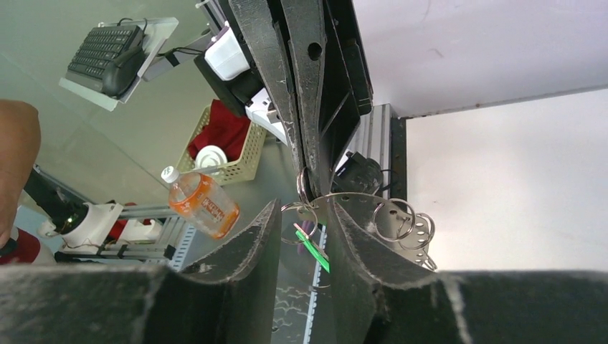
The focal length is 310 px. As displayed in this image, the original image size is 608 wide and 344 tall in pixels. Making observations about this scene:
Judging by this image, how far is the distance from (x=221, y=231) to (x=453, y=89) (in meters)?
0.619

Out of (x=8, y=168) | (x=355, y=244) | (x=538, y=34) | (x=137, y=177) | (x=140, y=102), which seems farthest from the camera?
(x=137, y=177)

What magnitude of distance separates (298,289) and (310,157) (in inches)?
17.94

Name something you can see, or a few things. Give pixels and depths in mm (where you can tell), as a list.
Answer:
- orange bottle (205, 204): 635 mm
- green key (313, 252)

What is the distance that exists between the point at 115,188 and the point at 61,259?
40.69 inches

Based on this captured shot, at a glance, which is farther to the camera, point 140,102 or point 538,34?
point 140,102

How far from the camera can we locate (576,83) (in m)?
0.640

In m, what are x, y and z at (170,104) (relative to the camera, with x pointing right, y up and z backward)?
(-0.520, 0.259, -1.174)

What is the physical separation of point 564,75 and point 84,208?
120.2 cm

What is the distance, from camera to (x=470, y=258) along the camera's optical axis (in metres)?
0.489

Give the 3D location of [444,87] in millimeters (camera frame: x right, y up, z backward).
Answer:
(319, 196, -709)

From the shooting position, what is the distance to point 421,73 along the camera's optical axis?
2.276ft

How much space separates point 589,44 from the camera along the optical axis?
22.81 inches

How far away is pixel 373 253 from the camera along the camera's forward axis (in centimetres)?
8.5

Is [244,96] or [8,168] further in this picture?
[8,168]

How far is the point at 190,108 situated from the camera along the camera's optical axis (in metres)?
1.149

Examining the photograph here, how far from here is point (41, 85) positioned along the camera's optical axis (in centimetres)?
119.1

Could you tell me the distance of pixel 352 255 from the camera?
8.3 centimetres
